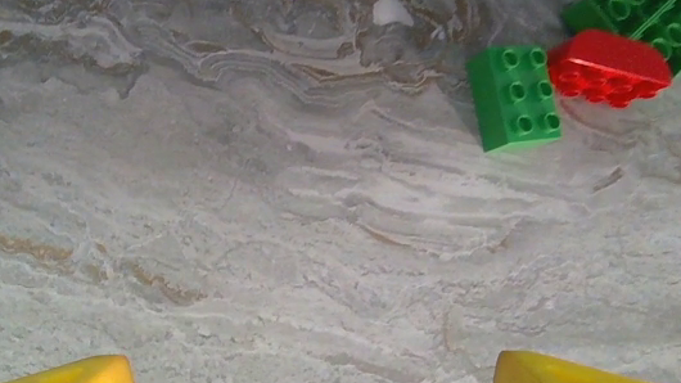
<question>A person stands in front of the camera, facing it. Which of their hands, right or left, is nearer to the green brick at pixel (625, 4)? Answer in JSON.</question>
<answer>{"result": "left"}</answer>
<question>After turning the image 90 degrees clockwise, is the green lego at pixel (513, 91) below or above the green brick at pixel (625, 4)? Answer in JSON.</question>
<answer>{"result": "above"}</answer>
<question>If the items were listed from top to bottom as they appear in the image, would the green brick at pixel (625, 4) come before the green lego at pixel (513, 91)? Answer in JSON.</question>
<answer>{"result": "yes"}</answer>
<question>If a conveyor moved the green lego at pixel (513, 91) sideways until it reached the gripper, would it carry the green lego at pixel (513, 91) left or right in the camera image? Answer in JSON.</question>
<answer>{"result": "left"}</answer>
